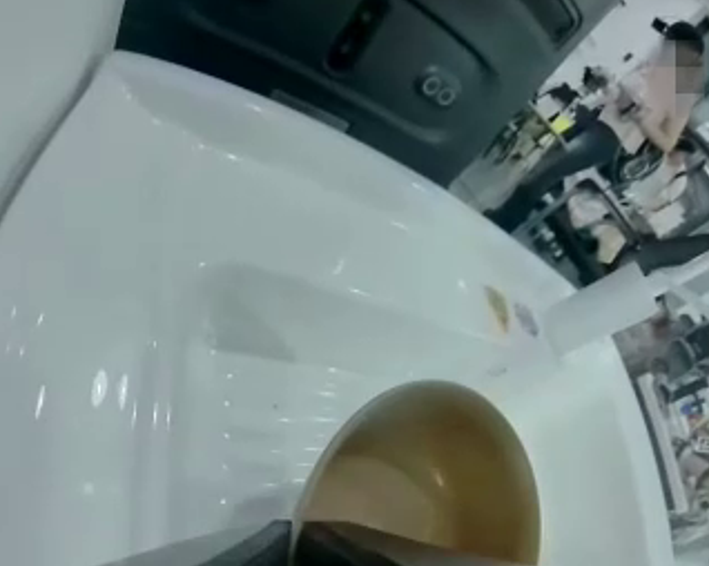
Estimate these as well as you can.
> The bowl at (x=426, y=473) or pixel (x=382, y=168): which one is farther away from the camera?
Pixel (x=382, y=168)
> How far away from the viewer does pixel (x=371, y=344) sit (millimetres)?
201 mm
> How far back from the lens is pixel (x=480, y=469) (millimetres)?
139 mm
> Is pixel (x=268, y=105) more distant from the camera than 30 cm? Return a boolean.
False
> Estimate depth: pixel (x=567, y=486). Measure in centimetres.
42.4 cm
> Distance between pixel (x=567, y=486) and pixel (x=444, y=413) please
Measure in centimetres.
47.2 cm
